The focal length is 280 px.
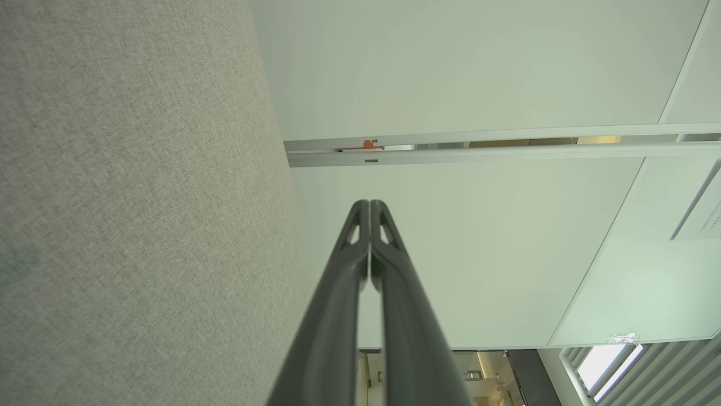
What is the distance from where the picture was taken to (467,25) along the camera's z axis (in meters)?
0.57

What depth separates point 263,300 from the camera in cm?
31.3

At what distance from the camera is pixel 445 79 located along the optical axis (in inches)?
25.02

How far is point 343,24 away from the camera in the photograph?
1.934 feet

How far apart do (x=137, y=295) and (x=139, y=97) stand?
12.0cm

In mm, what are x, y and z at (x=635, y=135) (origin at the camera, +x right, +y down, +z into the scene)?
(698, -146, 665)

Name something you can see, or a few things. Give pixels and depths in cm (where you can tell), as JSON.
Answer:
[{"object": "small sticker", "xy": [622, 339], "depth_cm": 108.8}, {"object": "wall panel", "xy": [506, 253], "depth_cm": 90.0}, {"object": "pale notice", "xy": [698, 214]}]

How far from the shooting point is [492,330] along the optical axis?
1112mm

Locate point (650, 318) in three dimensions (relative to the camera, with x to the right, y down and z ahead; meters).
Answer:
(1.145, 0.498, 1.011)

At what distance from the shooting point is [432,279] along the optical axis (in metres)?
0.99

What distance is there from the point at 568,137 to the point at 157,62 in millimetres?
836

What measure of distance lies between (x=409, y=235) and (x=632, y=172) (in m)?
0.64

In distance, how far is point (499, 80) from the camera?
62.8 cm

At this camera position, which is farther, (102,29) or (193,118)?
(193,118)

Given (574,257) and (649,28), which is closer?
(649,28)

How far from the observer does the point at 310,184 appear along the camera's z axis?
0.80m

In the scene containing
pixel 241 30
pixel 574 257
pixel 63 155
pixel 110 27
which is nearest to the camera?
pixel 63 155

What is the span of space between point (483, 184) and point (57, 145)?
0.81 metres
